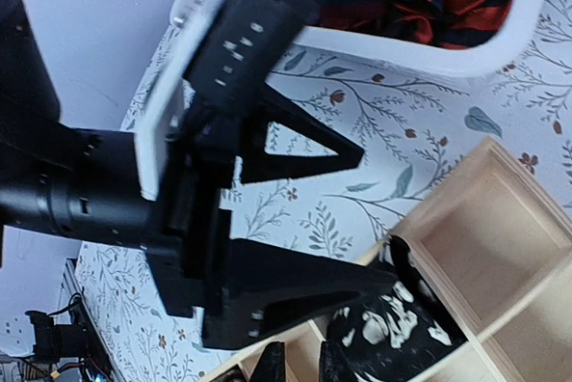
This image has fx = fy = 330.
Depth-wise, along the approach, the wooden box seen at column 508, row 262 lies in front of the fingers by 7.9 cm.
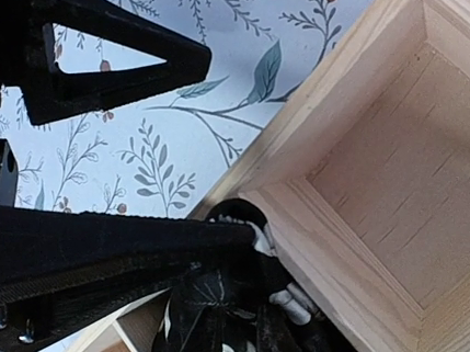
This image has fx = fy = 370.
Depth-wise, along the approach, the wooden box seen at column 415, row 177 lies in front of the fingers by 4.2 cm.
